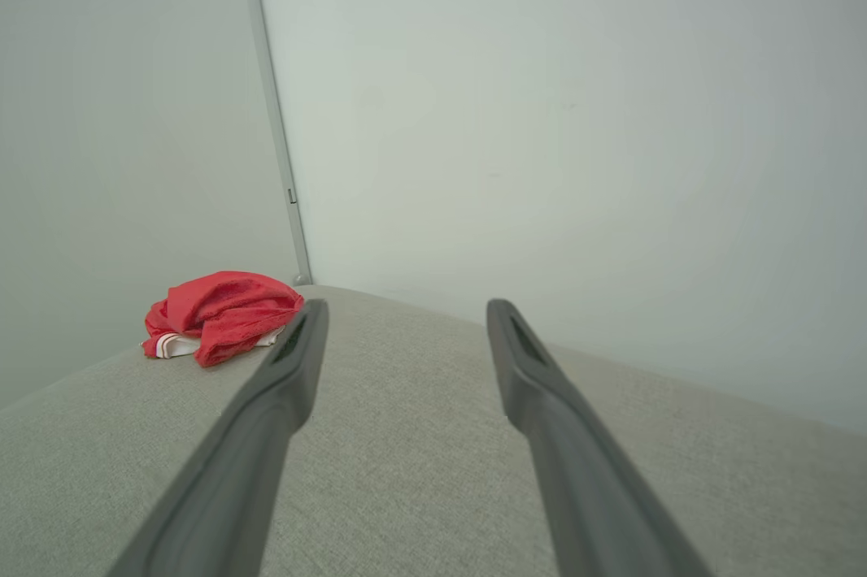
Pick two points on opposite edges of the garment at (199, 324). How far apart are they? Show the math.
Actual size ≈ 19.4 cm
Opposite edges: (141, 345), (294, 290)
Size in pixels = sqrt((294 - 141)^2 + (345 - 290)^2) = 163 px
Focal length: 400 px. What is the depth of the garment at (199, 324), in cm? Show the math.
Distance = focal length * actual size / size in pixels = 400 * 19.4 / 163 = 47.6 cm
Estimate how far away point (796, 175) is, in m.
0.398
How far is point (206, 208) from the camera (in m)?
0.819
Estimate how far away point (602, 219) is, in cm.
54.1
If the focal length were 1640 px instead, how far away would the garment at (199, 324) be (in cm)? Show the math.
Distance = focal length * actual size / size in pixels = 1640 * 19.4 / 163 = 195.2 cm
